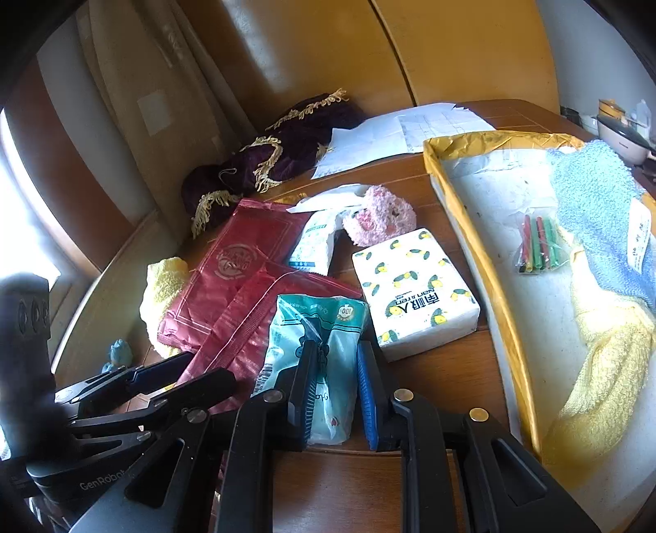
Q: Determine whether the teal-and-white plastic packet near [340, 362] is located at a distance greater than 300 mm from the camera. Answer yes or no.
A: no
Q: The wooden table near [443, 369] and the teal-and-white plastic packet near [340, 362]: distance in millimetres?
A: around 55 mm
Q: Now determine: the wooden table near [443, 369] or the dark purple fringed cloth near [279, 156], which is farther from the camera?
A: the dark purple fringed cloth
